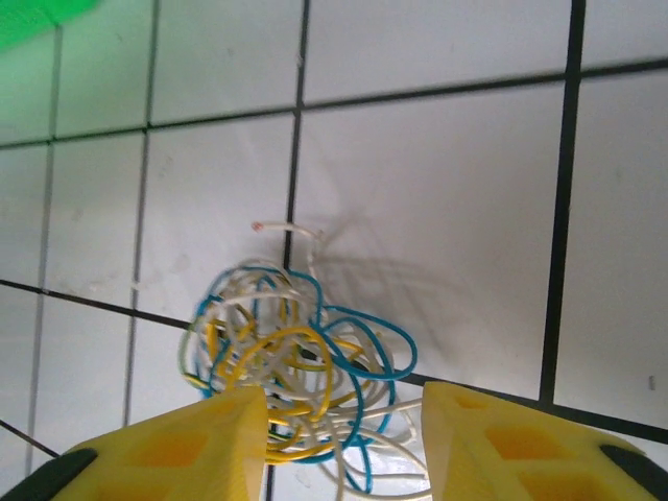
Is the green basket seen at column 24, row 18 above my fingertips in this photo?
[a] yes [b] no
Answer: a
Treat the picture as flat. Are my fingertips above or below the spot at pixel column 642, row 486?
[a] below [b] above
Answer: b
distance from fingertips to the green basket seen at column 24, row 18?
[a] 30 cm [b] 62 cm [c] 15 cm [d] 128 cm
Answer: a
